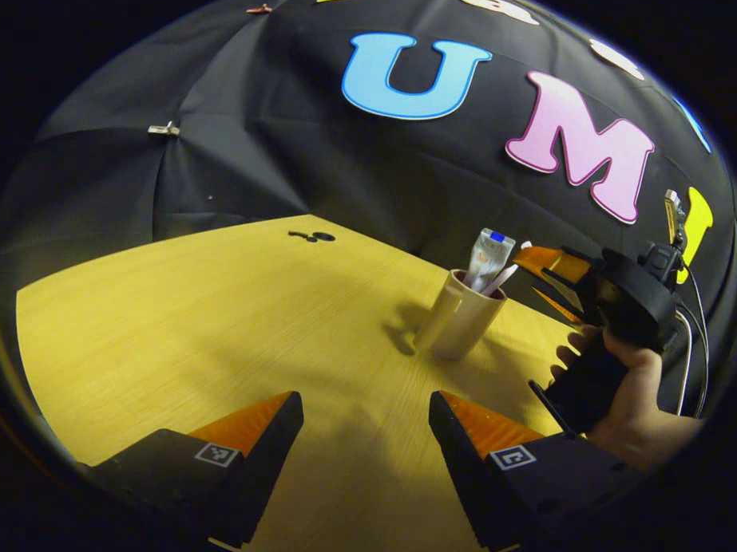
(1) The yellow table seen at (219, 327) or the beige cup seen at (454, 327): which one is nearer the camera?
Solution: yellow table
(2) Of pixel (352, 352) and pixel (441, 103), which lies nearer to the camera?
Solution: pixel (352, 352)
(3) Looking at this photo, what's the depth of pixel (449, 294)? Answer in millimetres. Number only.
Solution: 232
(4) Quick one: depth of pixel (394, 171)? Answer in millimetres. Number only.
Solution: 529
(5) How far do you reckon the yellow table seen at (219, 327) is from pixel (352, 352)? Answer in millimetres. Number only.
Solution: 145
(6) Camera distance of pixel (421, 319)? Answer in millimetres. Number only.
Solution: 357
